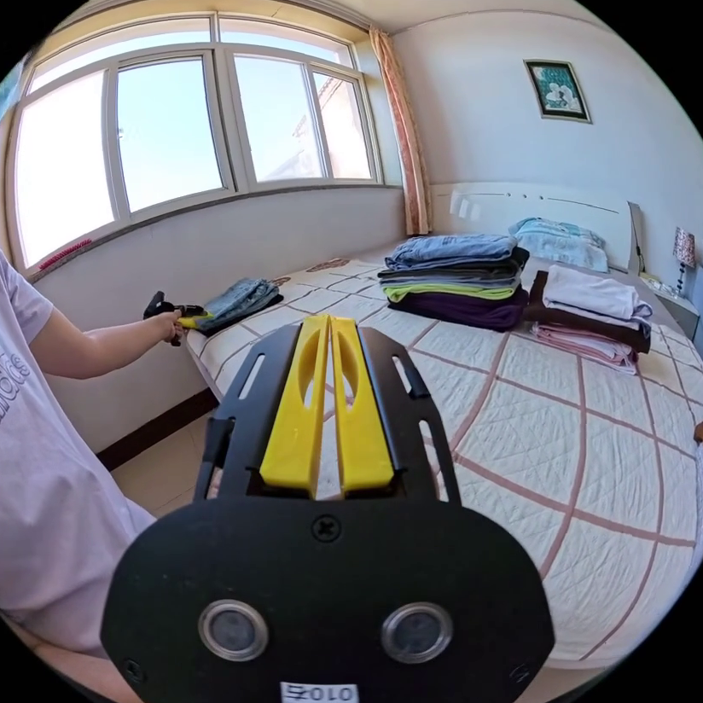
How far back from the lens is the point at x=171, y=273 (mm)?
971

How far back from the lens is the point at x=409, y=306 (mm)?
714

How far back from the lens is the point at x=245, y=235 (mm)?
1181

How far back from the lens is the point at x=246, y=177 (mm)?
1213

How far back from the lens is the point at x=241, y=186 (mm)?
1212

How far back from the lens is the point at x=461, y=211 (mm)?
1956

